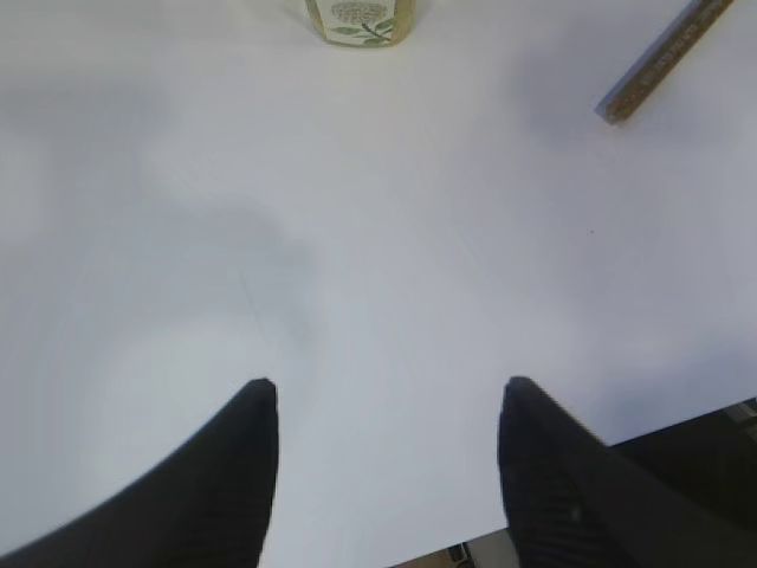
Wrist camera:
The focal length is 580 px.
**What move do the gripper fingers need, in their own frame, to reach the gold glue pen seen at (661, 58)? Measure in metres. A rough figure will do.**
right 0.16 meters, then up 0.06 meters, then forward 0.26 meters

